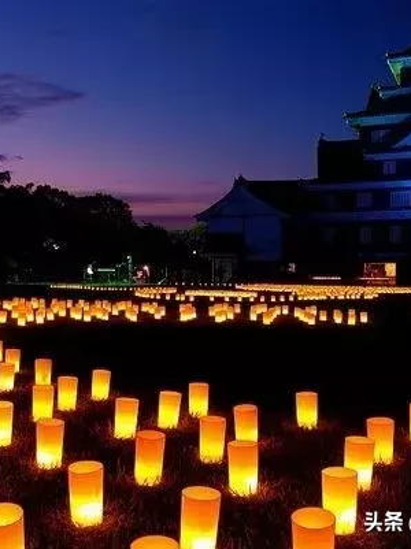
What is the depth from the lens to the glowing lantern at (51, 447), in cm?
389.6
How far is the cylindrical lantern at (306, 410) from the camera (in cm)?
490.2
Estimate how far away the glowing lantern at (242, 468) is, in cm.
352.9
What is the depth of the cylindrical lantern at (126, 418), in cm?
454.3
